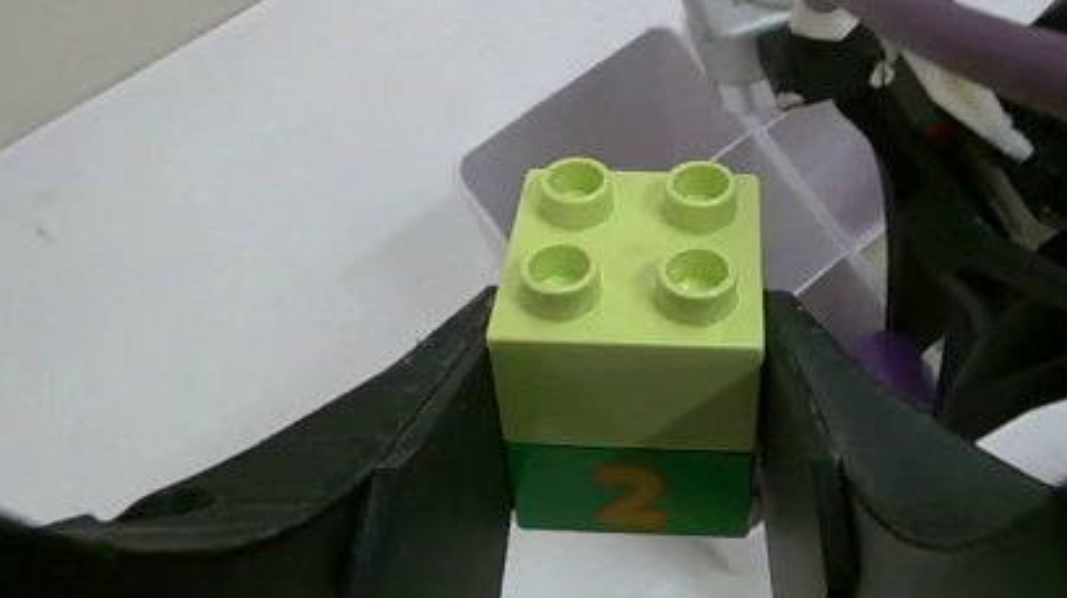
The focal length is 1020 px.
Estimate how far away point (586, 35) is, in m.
0.543
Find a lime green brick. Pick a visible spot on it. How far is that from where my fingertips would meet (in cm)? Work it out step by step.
Where the fingertips would meet: at (633, 310), depth ≈ 14.9 cm
Lime green brick: at (628, 313), depth ≈ 11.8 cm
Ahead = object depth − fingertip depth = 11.8 − 14.9 = -3.1 cm
Right of the fingertips ≈ 0.1 cm
Down from the fingertips ≈ -0.3 cm
Total distance = √(ahead² + right² + down²) = √((-3.1)² + 0.1² + (-0.3)²) = 3.1 cm
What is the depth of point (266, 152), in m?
0.510
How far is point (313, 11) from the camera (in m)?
0.561
